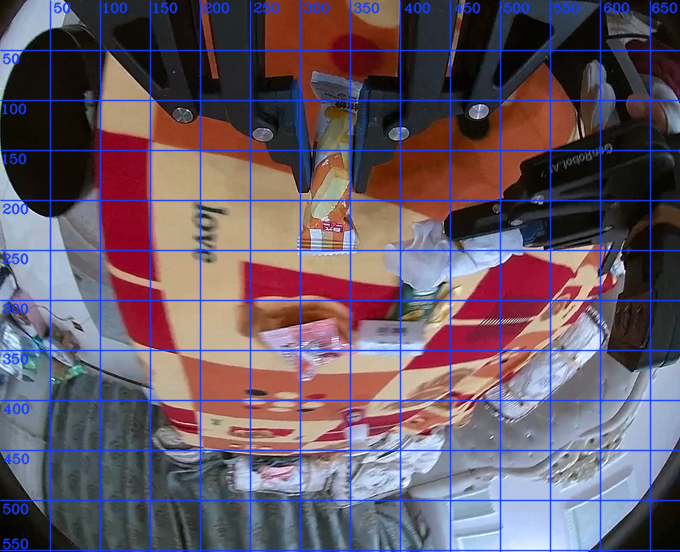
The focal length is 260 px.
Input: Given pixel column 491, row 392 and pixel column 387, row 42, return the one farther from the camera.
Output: Pixel column 491, row 392.
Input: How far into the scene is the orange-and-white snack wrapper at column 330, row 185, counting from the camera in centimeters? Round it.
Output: 10 cm.
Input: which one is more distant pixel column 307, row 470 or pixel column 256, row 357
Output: Pixel column 307, row 470.
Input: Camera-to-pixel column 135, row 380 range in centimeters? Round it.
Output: 125 cm.
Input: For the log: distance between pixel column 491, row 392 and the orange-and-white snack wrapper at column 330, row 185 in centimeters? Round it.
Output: 124 cm.
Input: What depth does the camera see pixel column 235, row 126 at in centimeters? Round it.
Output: 7 cm.
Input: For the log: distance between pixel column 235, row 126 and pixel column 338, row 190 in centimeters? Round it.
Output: 5 cm.
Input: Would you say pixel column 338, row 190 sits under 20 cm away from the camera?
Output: Yep.
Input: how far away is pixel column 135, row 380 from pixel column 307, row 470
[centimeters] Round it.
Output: 130 cm.
